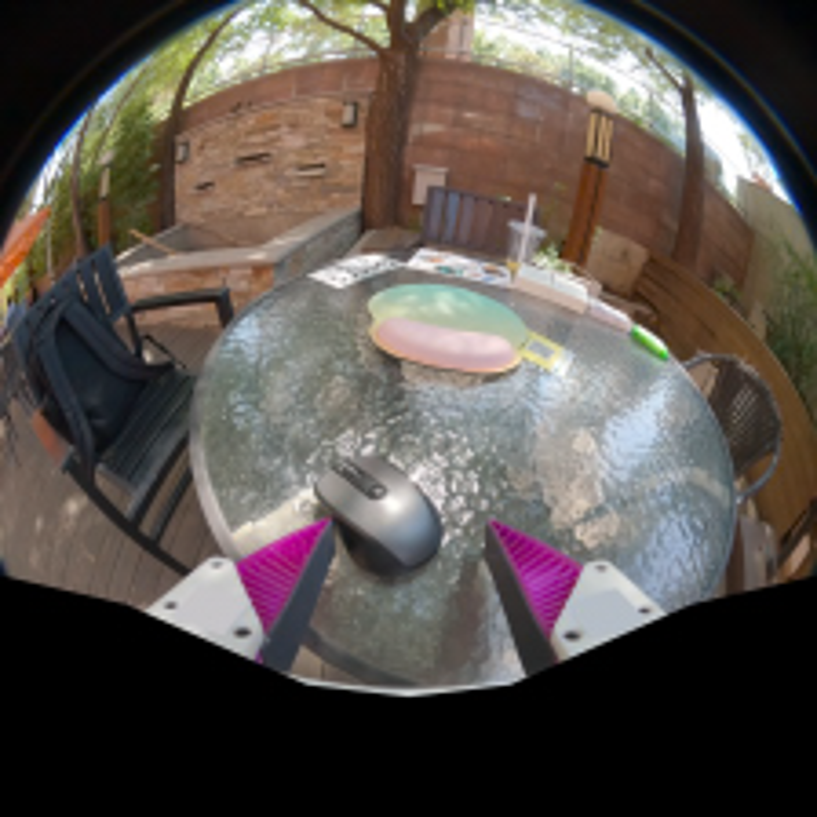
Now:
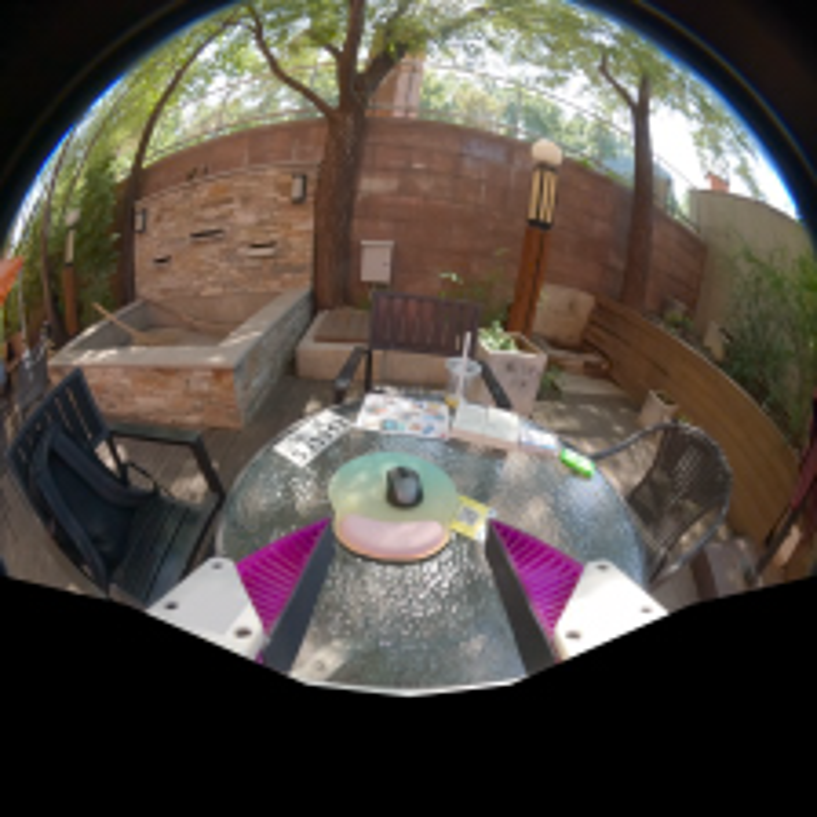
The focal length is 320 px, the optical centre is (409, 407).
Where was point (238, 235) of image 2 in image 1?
[286, 158]
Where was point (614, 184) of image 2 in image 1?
[667, 149]
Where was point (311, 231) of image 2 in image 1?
[362, 154]
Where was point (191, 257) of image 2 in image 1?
[235, 180]
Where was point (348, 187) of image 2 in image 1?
[400, 117]
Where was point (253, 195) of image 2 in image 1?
[302, 121]
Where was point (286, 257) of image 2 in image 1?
[335, 177]
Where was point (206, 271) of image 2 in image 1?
[250, 193]
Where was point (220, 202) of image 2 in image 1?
[267, 128]
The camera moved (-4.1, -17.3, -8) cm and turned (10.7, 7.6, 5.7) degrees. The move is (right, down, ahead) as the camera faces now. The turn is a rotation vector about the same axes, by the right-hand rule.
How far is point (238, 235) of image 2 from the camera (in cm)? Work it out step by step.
Match in image 1: (286, 158)
Lens distortion: too large to triangulate
Estimated depth: about 266.4 cm
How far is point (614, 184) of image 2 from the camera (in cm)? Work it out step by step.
Match in image 1: (667, 149)
Lens distortion: too large to triangulate
Estimated depth: about 247.1 cm
